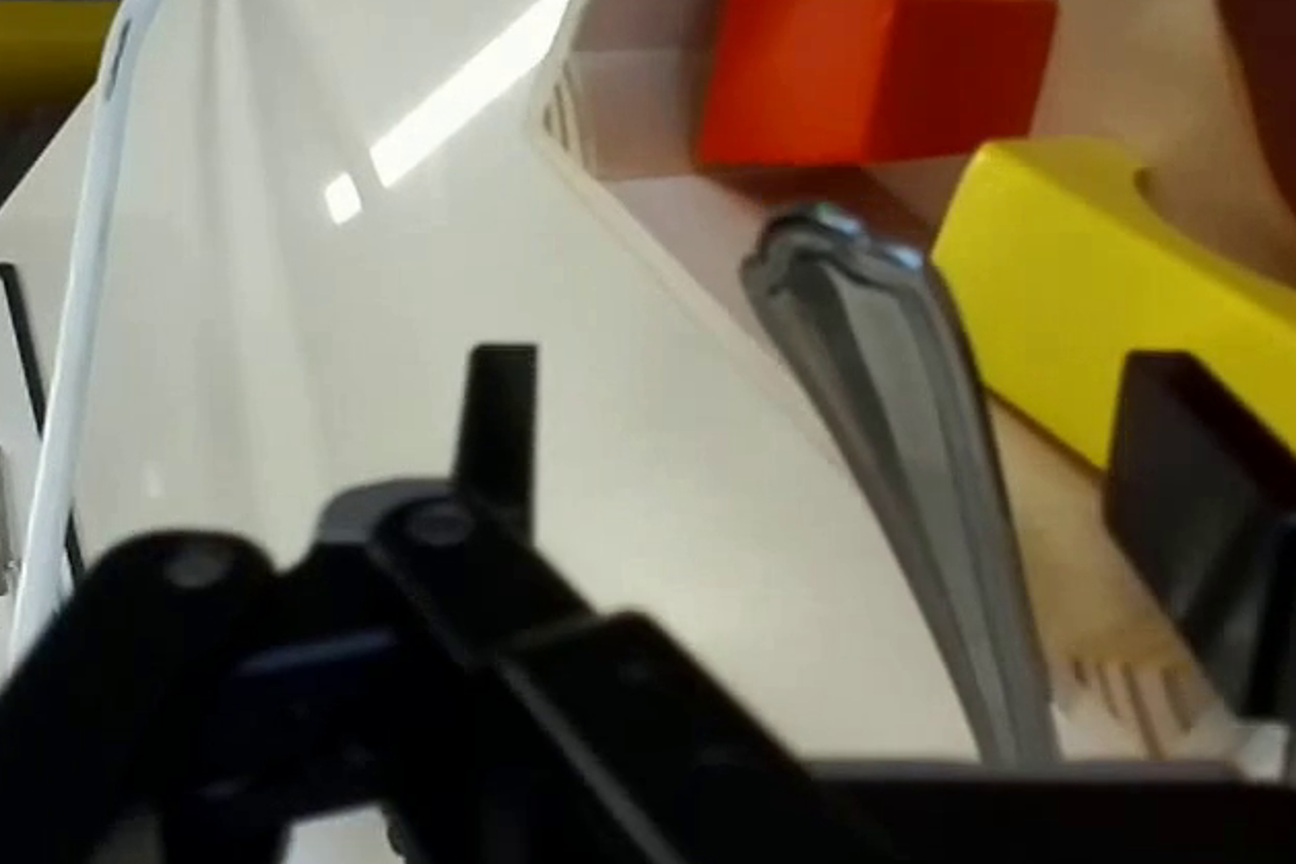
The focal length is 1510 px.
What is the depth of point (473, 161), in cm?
35.0
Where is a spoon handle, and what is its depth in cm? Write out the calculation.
Location: (923, 458)
Edge pixels: (801, 207), (1048, 690)
Apparent span = sqrt((1048 - 801)**2 + (690 - 207)**2) = 542 px
Real span ~ 5.9 cm
Distance = focal length * real span / apparent span = 1510 * 5.9 / 542 = 16.4 cm
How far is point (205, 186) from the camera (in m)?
0.46
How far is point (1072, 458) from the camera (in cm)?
19.6
